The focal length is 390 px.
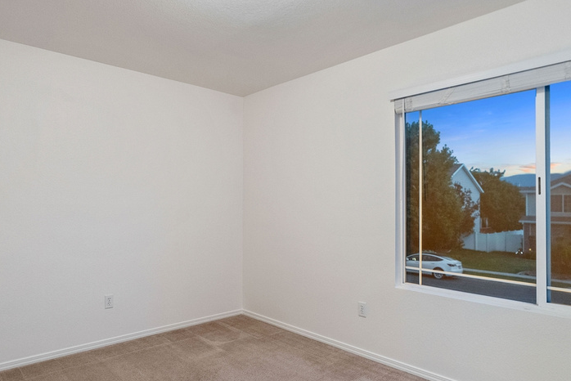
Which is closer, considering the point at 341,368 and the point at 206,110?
the point at 341,368

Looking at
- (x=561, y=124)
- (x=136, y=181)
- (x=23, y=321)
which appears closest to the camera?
(x=561, y=124)

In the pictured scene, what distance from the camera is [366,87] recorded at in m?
3.47

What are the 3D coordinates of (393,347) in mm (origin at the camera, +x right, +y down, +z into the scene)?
(865, 1280, 3233)

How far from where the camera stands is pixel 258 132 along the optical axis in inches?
180

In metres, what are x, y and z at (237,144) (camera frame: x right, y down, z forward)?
(-0.59, -0.56, 4.72)

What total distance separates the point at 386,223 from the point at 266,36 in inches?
70.7

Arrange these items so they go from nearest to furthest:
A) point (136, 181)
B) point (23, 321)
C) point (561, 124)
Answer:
1. point (561, 124)
2. point (23, 321)
3. point (136, 181)

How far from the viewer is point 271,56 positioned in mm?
3457

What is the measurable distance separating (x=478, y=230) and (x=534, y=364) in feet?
2.99

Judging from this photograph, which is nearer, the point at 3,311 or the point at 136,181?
the point at 3,311

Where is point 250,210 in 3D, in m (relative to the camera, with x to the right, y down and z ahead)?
(-0.43, 0.24, 4.66)

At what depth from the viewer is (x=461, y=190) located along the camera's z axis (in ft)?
10.1

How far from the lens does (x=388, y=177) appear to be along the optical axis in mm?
3296

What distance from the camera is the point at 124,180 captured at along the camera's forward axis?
372cm

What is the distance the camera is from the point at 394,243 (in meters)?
3.23

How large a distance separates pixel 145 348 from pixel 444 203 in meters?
2.87

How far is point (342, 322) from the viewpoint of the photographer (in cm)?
362

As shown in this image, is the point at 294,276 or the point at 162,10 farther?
the point at 294,276

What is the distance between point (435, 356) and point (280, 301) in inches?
68.1

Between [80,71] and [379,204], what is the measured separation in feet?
9.55

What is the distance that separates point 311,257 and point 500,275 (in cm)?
167

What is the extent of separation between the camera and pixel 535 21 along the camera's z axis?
256 centimetres
